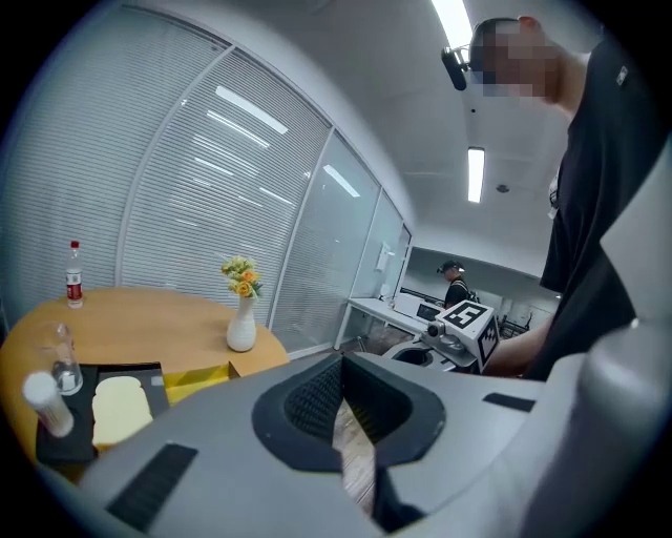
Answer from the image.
From the viewpoint of this photo, the spot at pixel (207,364) is 0.35m away.
The distance of the spot at pixel (207,364) from the spot at pixel (412,164) is about 3.53m.
Seen from the camera, the spot at pixel (483,291) lies at a depth of 3.23m.
The spot at pixel (412,164) is farther from the camera than the spot at pixel (429,355) by 2.27m.
Of the spot at pixel (477,240) and the spot at pixel (420,239), the camera is closer to the spot at pixel (477,240).
The scene depth at the spot at pixel (214,305) is 0.72m.
As the crow flies, the spot at pixel (420,239) to the spot at pixel (483,291) is 2.21m.
